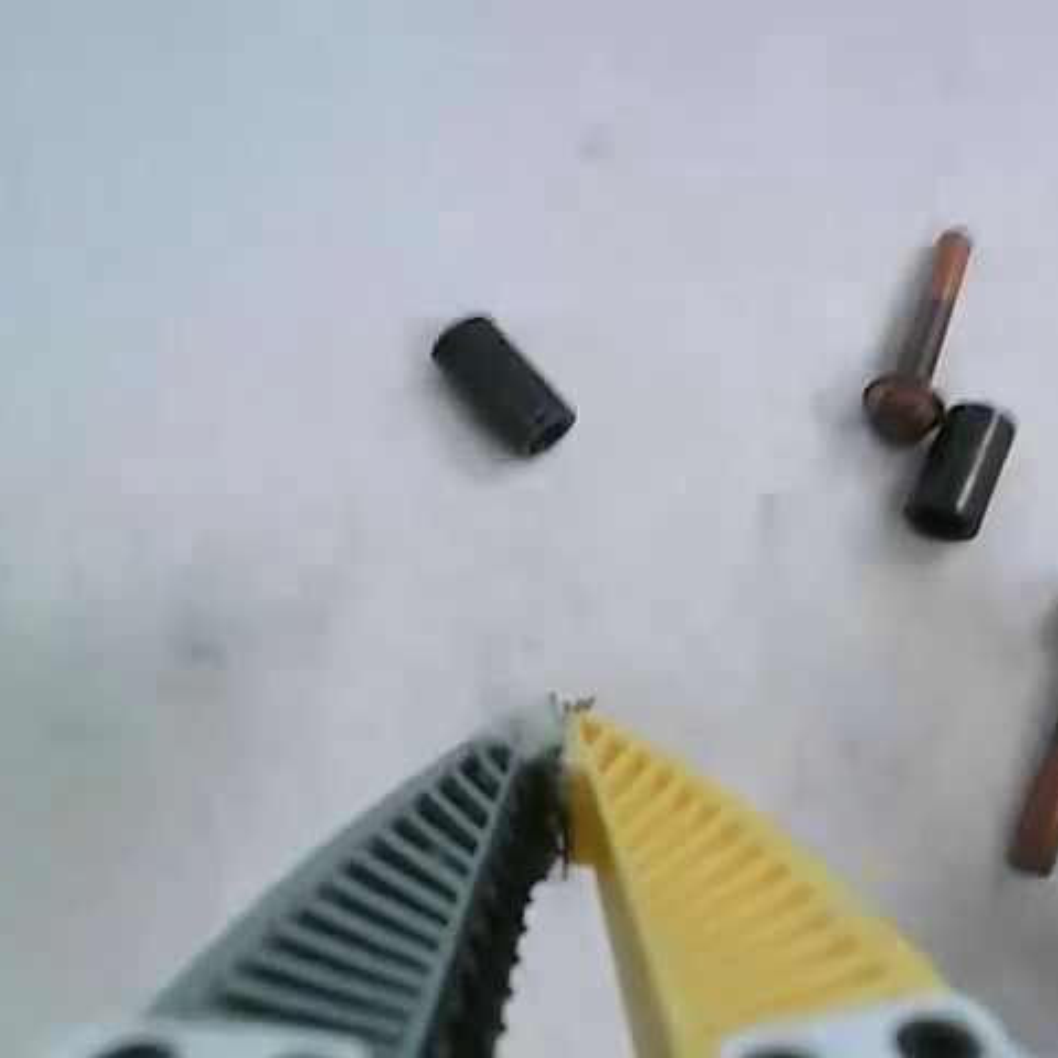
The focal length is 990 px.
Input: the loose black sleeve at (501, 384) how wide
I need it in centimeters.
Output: 1.8 cm, roughly.
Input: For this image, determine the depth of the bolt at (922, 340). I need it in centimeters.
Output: Roughly 25.8 cm from the viewpoint.
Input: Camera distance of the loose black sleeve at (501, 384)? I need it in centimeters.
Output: 23.0 cm.
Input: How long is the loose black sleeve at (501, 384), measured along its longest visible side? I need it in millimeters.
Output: That's around 36 mm.
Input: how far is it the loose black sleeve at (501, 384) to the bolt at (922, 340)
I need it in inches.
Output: The distance is about 4.4 in.
